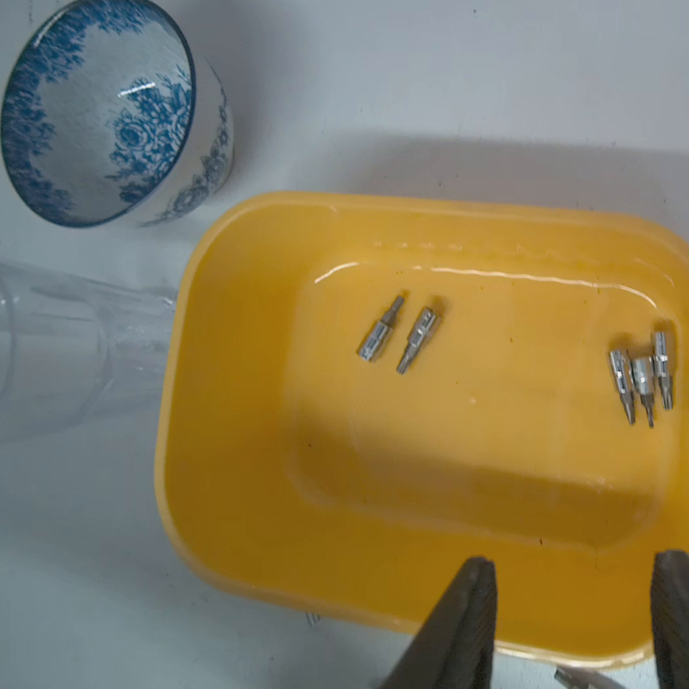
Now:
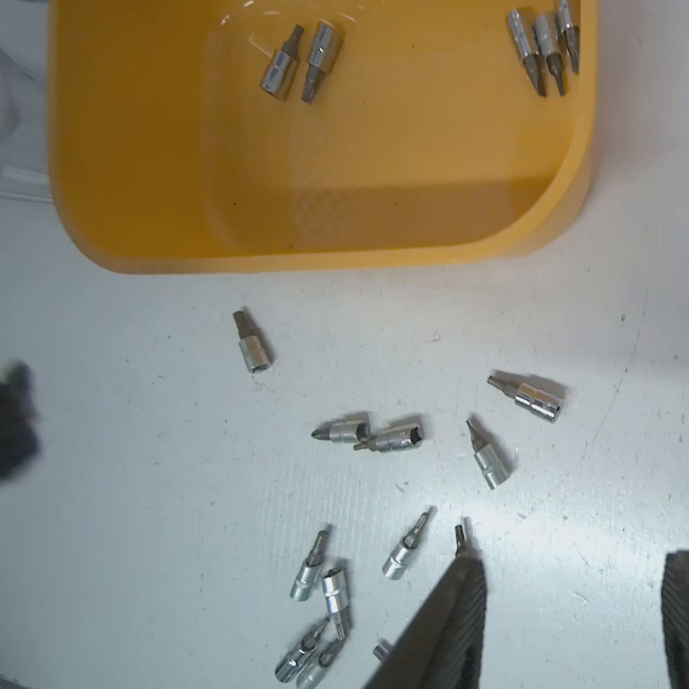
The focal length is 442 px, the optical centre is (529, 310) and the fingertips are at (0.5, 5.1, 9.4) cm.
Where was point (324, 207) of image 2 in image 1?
[407, 474]
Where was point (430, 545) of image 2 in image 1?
out of view
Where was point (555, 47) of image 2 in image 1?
[650, 388]
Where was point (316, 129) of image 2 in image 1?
[406, 397]
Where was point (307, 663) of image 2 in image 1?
out of view
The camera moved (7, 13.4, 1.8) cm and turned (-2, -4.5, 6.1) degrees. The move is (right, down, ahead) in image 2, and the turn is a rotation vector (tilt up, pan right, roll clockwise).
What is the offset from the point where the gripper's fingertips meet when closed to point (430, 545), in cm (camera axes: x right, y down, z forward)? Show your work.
In image 1: out of view, so can't triangulate
Estimated depth: about 21.9 cm
Right of the camera: about -5.0 cm
Down from the camera: about 10.8 cm
Offset = (right, down, depth) - fingertips = (-5.0, 10.8, 21.9) - (0.5, 5.1, 9.4) = (-5.5, 5.7, 12.5) cm
Between the fingers? no
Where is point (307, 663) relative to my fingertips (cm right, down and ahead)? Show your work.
In image 1: out of view, so can't triangulate
Estimated depth: about 23.0 cm
Right of the camera: about -11.7 cm
Down from the camera: about 17.2 cm
Offset = (right, down, depth) - fingertips = (-11.7, 17.2, 23.0) - (0.5, 5.1, 9.4) = (-12.2, 12.1, 13.6) cm
Between the fingers? no
